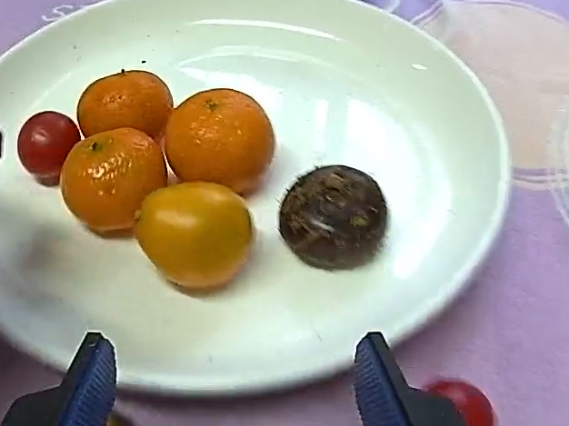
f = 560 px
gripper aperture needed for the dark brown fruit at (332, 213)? 1.6 in.
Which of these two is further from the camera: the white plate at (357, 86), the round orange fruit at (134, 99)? The white plate.
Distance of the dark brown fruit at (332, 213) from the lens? 8.0 in.
